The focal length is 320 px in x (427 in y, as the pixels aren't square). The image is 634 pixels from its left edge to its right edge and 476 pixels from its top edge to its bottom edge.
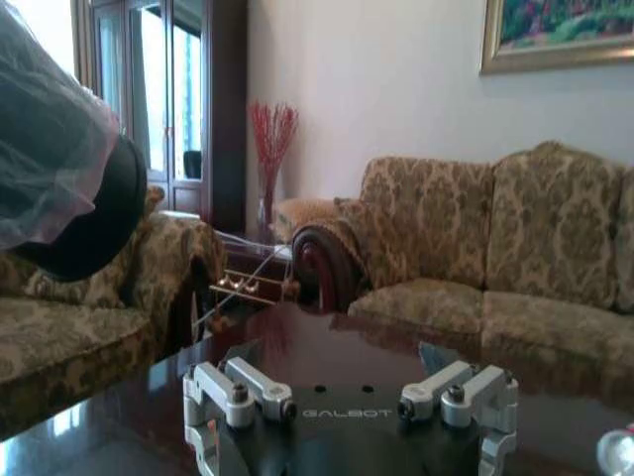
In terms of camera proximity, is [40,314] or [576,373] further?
[40,314]

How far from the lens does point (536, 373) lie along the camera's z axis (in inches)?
27.61

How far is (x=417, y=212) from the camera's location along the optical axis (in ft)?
5.992

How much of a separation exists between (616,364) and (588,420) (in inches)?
24.00

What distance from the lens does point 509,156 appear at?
1.742 metres

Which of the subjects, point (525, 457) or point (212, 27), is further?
point (212, 27)

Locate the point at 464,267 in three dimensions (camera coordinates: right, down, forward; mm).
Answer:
(764, 95, 1701)

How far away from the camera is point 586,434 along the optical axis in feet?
1.680

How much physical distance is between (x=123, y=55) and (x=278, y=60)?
1378 millimetres

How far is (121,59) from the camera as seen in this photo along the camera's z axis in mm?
2764

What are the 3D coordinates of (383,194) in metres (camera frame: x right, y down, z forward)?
(0.380, -0.218, 1.922)

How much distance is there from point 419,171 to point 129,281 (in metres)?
1.507

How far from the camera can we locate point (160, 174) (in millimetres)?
2655

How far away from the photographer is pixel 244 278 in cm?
177.4

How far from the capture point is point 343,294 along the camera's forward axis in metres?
1.440

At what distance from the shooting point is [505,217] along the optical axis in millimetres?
1656

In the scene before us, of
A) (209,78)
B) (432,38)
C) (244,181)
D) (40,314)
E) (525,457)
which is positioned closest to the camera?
(525,457)

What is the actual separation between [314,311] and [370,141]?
1.490 metres

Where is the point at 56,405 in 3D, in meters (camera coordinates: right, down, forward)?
(-0.655, 0.302, 0.792)

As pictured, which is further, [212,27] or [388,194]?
[212,27]

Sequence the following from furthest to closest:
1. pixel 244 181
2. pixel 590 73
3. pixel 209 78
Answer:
pixel 244 181
pixel 209 78
pixel 590 73

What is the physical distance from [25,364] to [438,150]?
2071 millimetres

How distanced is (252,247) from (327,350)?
49.55 inches
